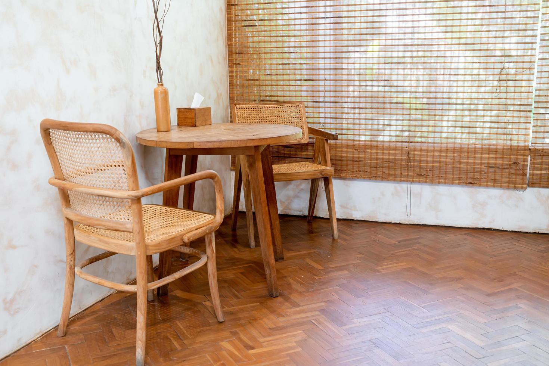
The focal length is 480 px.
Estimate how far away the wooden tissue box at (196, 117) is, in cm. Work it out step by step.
Edges: (176, 117), (211, 116)
True size ≈ 20.8 cm
Apparent size = sqrt((211 - 176)^2 + (117 - 116)^2) = 35 px
Depth = focal length * true size / apparent size = 480 * 20.8 / 35 = 285.3 cm
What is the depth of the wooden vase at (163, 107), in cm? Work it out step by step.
Edges: (160, 83), (164, 132)
True size ≈ 26.7 cm
Apparent size = sqrt((164 - 160)^2 + (132 - 83)^2) = 49 px
Depth = focal length * true size / apparent size = 480 * 26.7 / 49 = 261.6 cm
